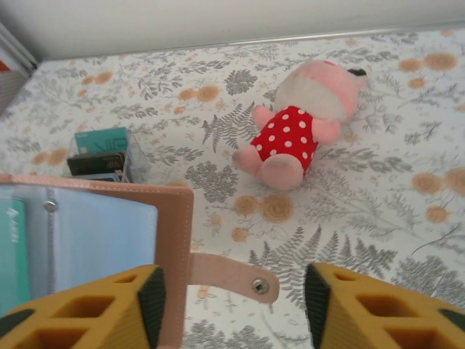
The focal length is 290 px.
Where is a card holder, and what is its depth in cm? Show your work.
Position in the image: (86, 236)
Opposite edges: (26, 239), (145, 203)
Apparent size = √((145 − 26)² + (239 − 203)²) = 124 px
Actual size ≈ 6.6 cm
Depth = focal length × actual size / apparent size = 290 × 6.6 / 124 = 15.4 cm
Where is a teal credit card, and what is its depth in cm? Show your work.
Position in the image: (109, 139)
Opposite edges: (100, 129), (102, 151)
Apparent size = √((102 − 100)² + (151 − 129)²) = 22 px
Actual size ≈ 3.2 cm
Depth = focal length × actual size / apparent size = 290 × 3.2 / 22 = 42.2 cm
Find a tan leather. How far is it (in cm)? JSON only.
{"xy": [184, 268], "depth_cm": 15.3}
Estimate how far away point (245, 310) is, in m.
0.31
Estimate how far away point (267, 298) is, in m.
0.17
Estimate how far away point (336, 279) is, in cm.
7.8
